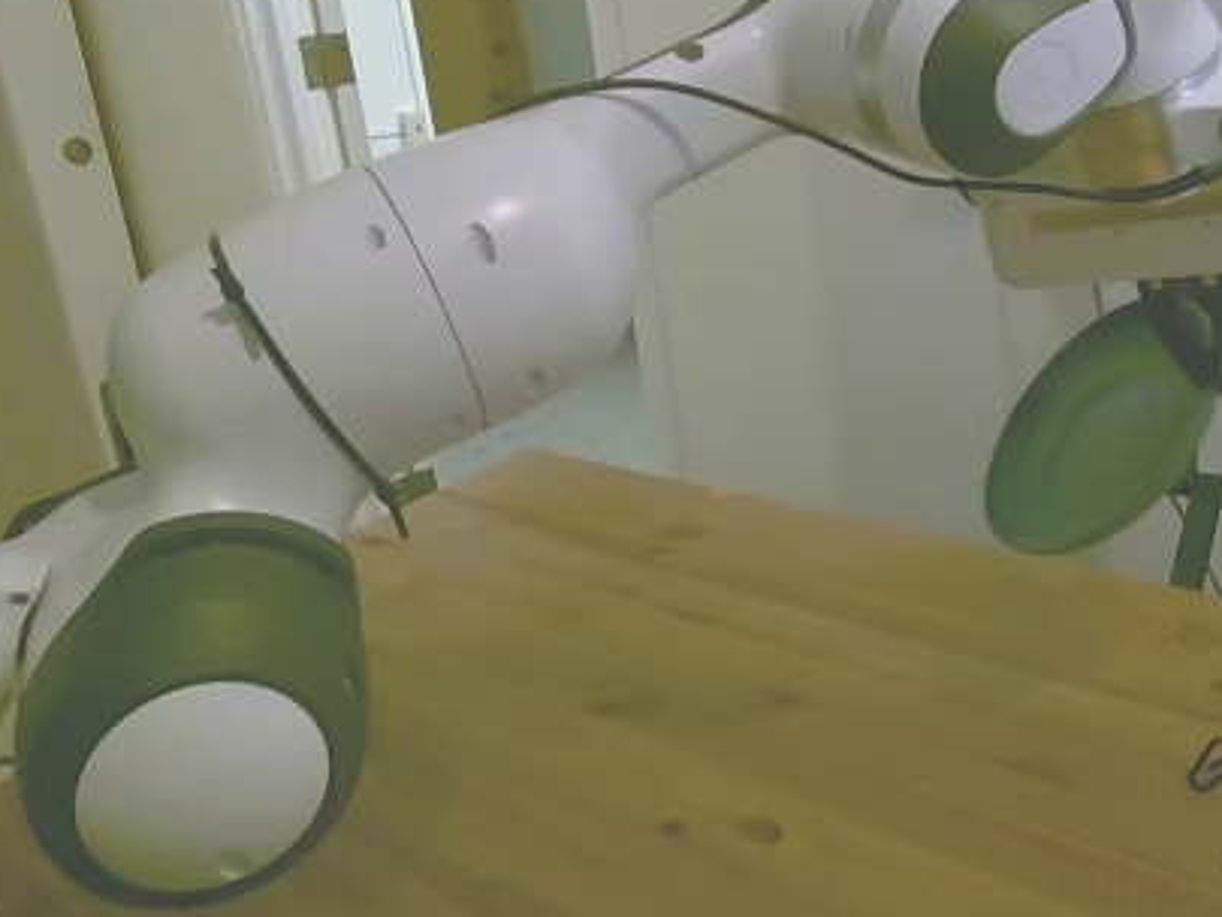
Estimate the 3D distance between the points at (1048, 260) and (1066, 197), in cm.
4.5
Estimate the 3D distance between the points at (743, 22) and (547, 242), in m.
0.212
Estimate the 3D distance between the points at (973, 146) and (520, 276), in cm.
20.2
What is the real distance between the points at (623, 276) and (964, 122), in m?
0.156
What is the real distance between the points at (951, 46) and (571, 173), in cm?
16.4
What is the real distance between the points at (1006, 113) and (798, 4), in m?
0.129
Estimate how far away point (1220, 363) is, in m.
0.659
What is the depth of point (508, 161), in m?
0.417
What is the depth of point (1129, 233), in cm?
61.8
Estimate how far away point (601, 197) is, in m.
0.436
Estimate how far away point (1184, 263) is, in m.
0.617
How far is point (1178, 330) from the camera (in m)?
0.656
